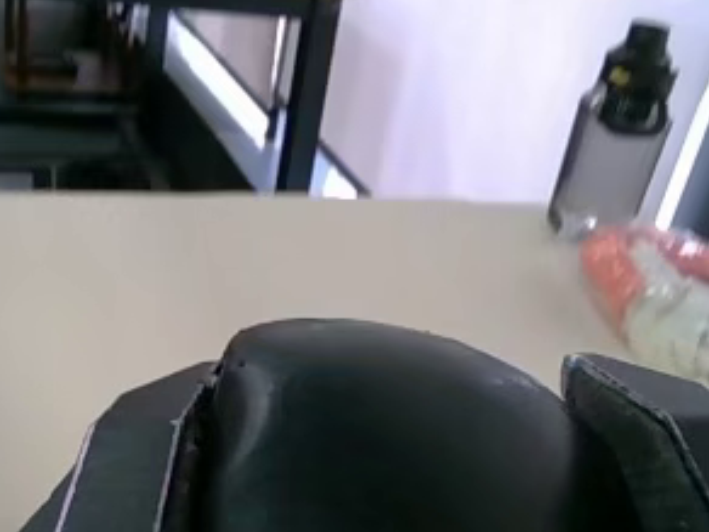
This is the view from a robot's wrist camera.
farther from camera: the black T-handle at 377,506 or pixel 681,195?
Probably pixel 681,195.

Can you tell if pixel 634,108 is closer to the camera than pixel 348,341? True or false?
False.

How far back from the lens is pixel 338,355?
The camera is 0.083 meters from pixel 338,355.

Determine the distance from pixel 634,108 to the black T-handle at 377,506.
It's about 0.867 meters.

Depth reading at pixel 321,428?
Depth: 0.075 meters.

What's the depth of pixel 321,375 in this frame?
It's roughly 0.080 meters from the lens.

